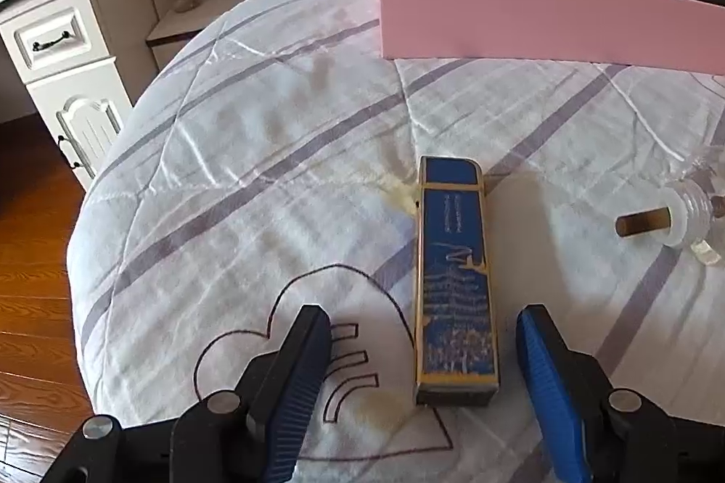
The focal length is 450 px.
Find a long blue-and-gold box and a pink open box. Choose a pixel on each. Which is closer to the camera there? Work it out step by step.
Long blue-and-gold box: at (456, 275), depth ≈ 11.8 cm
Pink open box: at (575, 28), depth ≈ 21.2 cm
Depths: 11.8 < 21.2
Answer: long blue-and-gold box
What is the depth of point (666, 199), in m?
0.134
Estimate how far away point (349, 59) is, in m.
0.216
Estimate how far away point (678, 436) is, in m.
0.066
